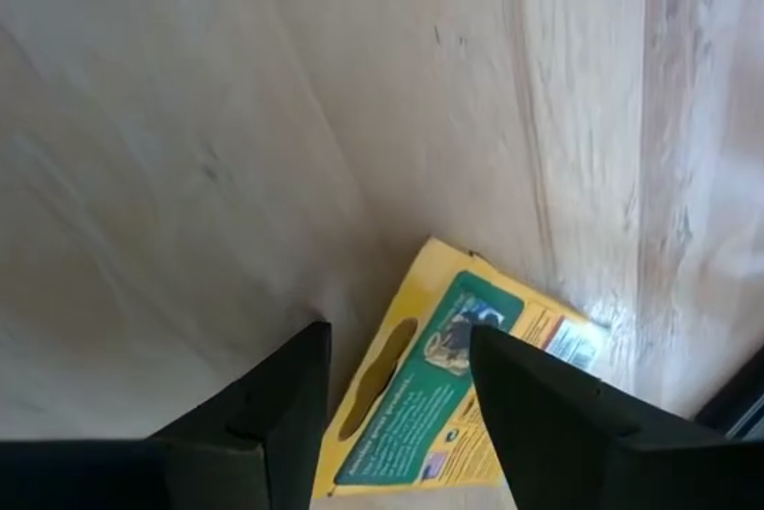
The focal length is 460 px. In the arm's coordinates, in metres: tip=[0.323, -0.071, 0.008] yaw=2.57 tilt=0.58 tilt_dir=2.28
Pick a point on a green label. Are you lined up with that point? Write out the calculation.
Green label: pixel (432, 381)
Where the gripper would land: (386, 327)
Error right in the picture ≈ 0.014 m
Error up in the picture ≈ -0.022 m
Picture right, in the arm's axes = (cos(yaw), sin(yaw)) = (cos(2.57), sin(2.57)) = (-0.841, 0.541)
Picture up, in the arm's axes = (-sin(yaw), cos(yaw)) = (-0.541, -0.841)
Move = error right × picture right + error up × picture up = 0.014 × (-0.841, 0.541) + (-0.022) × (-0.541, -0.841) = (0.000, 0.026) m
Target = tip + move = (0.323, -0.071) + (0.000, 0.026) = (0.323, -0.045) m
Length of the move = √(0.000² + 0.026²) = 0.026 m
Lined up (within 0.02 m)? 0.026 ≥ 0.02, so no
